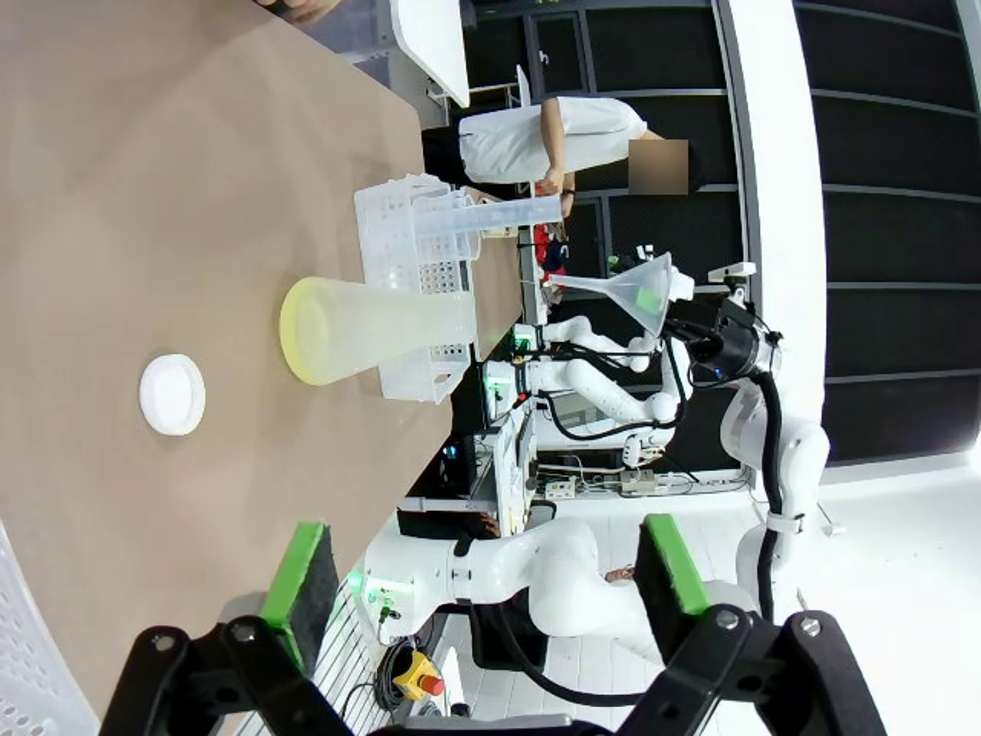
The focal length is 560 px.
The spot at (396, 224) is five centimetres above the table.
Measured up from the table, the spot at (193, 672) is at nineteen centimetres.
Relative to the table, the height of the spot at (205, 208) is zero centimetres.
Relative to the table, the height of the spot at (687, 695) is twenty-nine centimetres.
